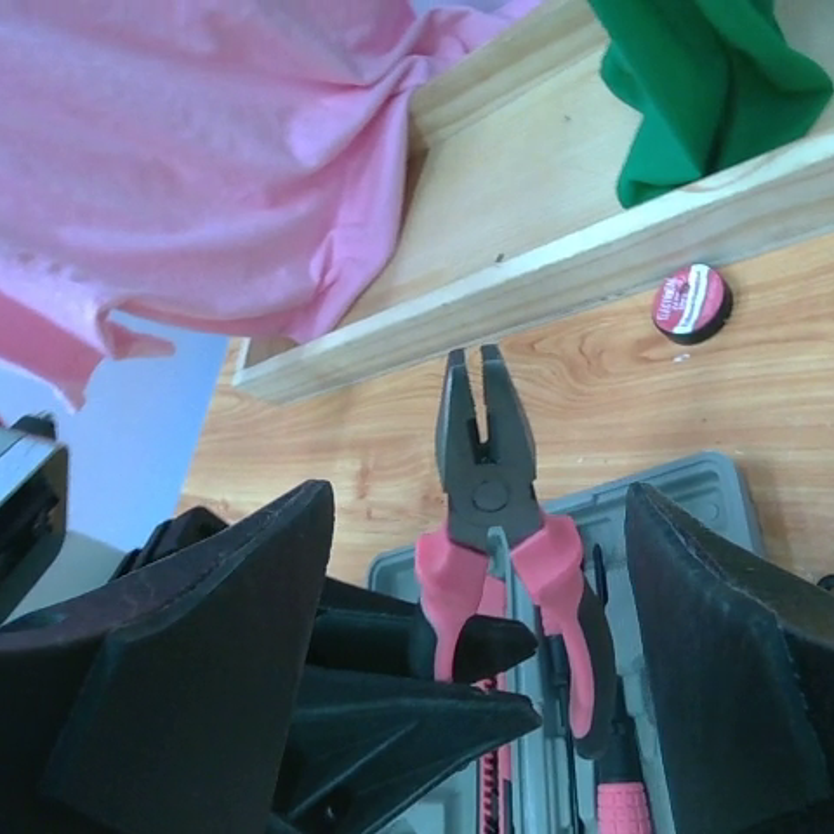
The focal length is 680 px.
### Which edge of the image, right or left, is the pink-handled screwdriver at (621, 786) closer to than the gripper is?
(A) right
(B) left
A

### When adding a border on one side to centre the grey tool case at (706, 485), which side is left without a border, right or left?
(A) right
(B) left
B

